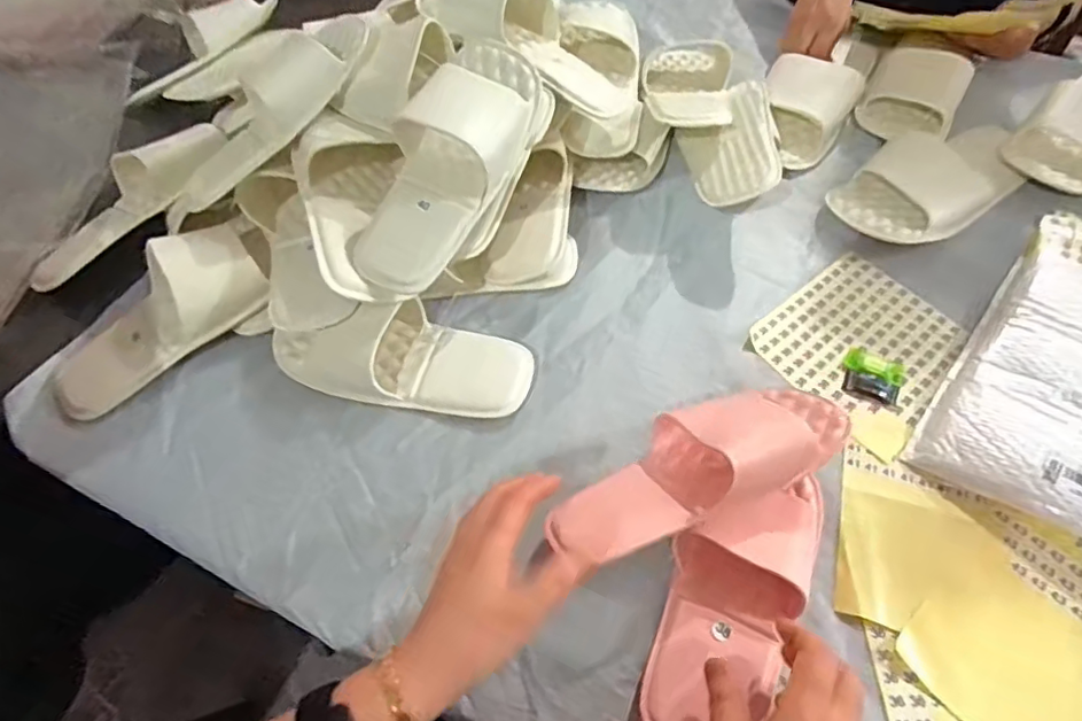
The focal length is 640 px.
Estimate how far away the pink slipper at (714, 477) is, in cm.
46.1
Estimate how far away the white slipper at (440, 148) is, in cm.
54.1
